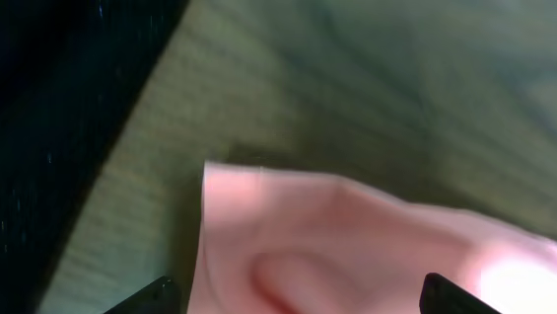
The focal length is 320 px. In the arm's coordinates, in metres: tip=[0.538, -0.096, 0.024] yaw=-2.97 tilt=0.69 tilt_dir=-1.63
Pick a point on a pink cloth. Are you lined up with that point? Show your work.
Pink cloth: pixel (321, 251)
Where the gripper would land, going straight down: (277, 281)
Error right in the image ≈ 0.018 m
Error up in the image ≈ 0.011 m
Image right, in the arm's axes = (cos(yaw), sin(yaw)) = (cos(-2.97), sin(-2.97)) = (-0.985, -0.171)
Image up, in the arm's axes = (-sin(yaw), cos(yaw)) = (0.171, -0.985)
Move = error right × image right + error up × image up = 0.018 × (-0.985, -0.171) + 0.011 × (0.171, -0.985) = (-0.016, -0.014) m
Goal = tip + move = (0.538, -0.096) + (-0.016, -0.014) = (0.522, -0.110) m
Length of the move = √((-0.016)² + (-0.014)²) = 0.021 m
Lined up (within 0.02 m)? 0.021 ≥ 0.02, so no
